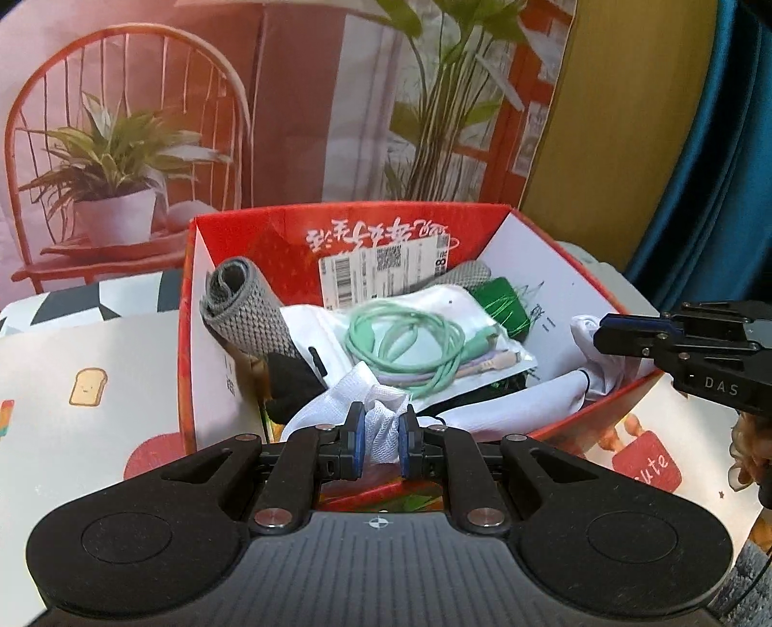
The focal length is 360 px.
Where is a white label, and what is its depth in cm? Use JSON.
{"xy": [355, 277], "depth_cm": 33.5}
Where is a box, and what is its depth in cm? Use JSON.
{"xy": [288, 240], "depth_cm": 28.7}
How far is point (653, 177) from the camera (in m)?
0.528
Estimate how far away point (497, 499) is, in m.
0.064
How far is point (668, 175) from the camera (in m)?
0.505
